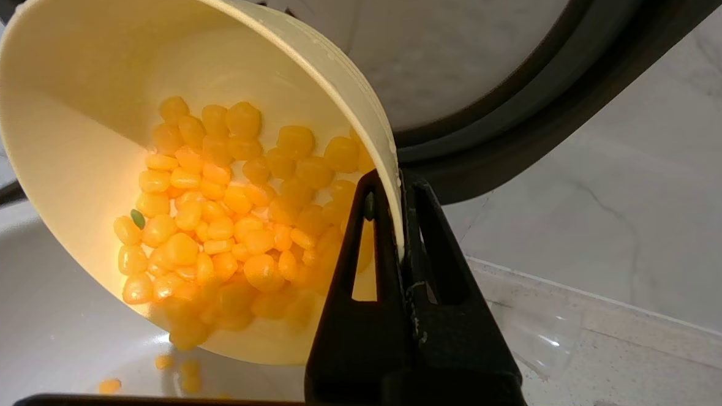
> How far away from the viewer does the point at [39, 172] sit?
15.4 cm
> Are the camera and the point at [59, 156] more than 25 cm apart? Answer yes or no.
no
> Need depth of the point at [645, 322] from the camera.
43.4 cm
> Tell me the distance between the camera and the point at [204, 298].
16.7 cm
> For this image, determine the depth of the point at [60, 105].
15.1 cm
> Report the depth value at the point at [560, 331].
43.5 cm
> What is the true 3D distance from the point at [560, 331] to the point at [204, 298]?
40.5 cm
